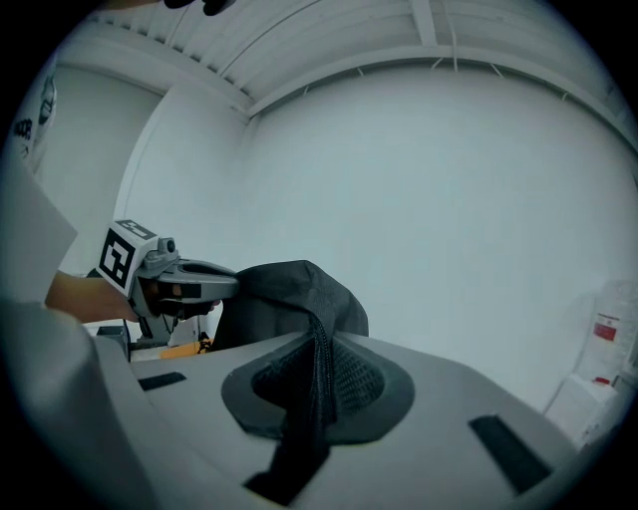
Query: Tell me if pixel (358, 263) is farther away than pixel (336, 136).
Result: No.
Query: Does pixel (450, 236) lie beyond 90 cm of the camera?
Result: No.
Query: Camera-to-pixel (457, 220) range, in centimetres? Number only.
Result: 56.8
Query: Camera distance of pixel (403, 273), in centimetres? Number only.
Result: 68.3
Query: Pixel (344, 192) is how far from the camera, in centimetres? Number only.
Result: 87.1
